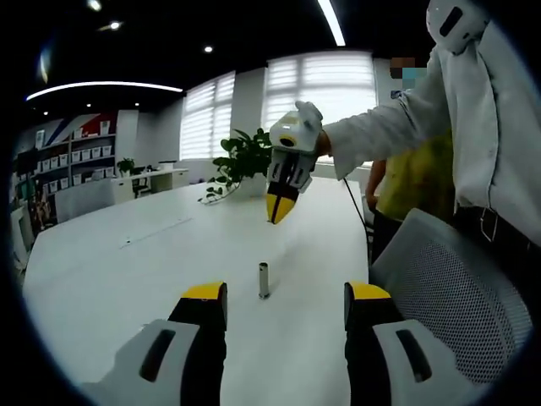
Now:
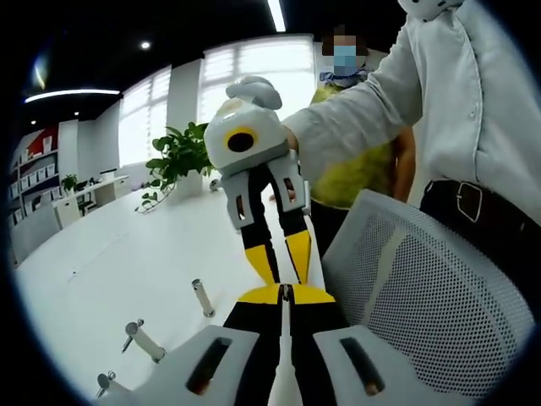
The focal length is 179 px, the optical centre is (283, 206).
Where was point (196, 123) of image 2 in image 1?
[264, 130]
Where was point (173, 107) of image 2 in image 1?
[237, 111]
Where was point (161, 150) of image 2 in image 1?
[229, 151]
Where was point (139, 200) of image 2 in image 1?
[202, 192]
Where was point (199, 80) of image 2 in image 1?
[263, 88]
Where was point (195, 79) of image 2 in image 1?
[260, 87]
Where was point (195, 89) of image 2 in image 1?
[260, 96]
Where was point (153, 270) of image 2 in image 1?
[214, 253]
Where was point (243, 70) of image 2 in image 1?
[306, 82]
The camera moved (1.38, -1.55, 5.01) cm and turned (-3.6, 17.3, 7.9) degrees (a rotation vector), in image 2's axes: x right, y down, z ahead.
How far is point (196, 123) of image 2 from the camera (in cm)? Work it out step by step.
Same point in image 1: (264, 130)
Lens distortion: too large to triangulate
Estimated depth: about 223.0 cm
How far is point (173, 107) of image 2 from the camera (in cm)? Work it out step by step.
Same point in image 1: (237, 111)
Lens distortion: too large to triangulate
Estimated depth: about 216.1 cm
